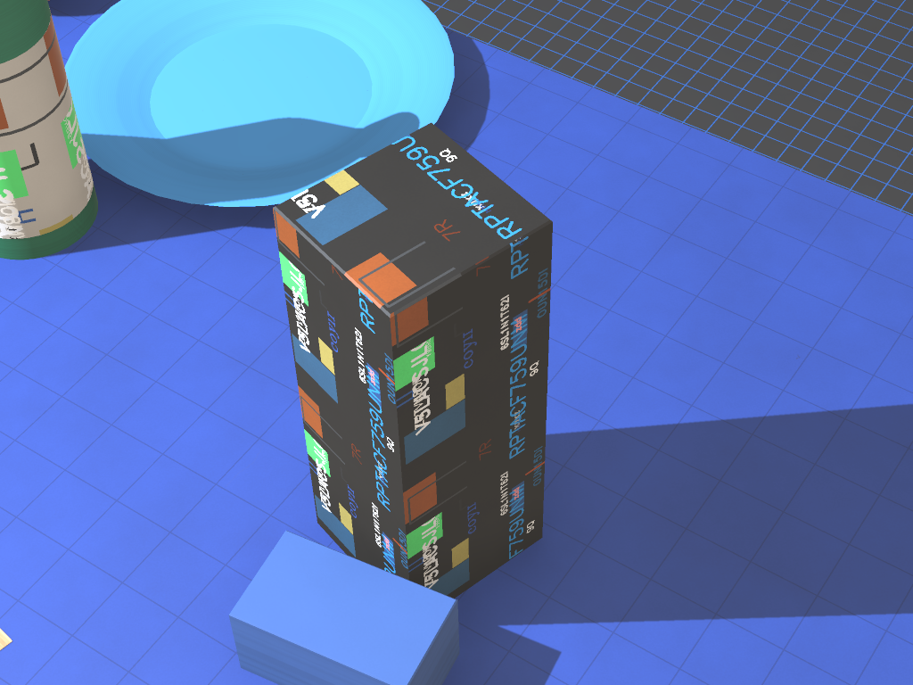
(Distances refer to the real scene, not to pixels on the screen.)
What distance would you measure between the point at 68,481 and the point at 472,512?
0.199m

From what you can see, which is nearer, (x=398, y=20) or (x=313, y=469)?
(x=313, y=469)

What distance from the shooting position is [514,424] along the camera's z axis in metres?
0.639

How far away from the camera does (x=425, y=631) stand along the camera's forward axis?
0.637 m

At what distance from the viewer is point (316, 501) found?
0.708 metres

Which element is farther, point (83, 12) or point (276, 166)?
point (83, 12)

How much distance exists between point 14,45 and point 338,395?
0.253 metres

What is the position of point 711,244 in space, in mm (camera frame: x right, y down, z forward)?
(129, -50, 832)

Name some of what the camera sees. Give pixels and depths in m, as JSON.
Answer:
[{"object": "plate", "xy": [253, 92], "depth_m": 0.913}, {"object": "block", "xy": [341, 622], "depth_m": 0.641}]

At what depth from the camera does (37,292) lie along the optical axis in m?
0.820

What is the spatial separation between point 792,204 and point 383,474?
0.328 meters

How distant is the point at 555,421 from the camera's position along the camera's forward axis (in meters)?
0.758

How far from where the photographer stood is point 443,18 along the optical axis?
1946 mm

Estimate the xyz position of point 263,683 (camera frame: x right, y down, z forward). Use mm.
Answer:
(-79, 139, 670)

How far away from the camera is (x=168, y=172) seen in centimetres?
85.8

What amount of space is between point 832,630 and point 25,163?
1.417ft

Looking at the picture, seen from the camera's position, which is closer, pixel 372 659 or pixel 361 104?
pixel 372 659

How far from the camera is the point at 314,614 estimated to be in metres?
0.643
